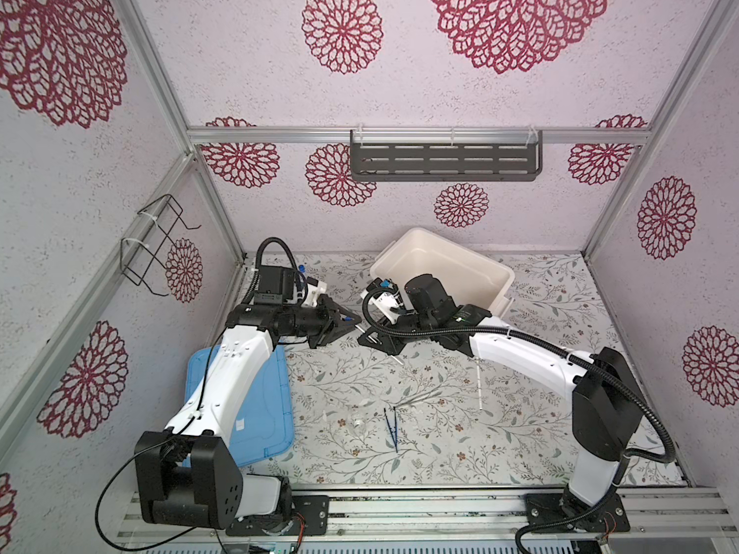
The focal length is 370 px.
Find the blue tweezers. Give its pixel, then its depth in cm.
(393, 428), 86.8 cm
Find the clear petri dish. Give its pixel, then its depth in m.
(358, 424), 0.878 m
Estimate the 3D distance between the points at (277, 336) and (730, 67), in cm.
103.4
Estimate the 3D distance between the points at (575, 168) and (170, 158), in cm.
107.7
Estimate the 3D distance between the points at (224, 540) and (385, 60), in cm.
106.6
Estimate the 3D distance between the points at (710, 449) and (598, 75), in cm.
87.9
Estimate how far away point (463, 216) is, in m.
1.184
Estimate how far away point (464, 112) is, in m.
0.923
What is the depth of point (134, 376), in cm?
78.7
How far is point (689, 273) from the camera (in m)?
0.867
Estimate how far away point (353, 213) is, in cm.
116.3
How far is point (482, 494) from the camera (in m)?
0.787
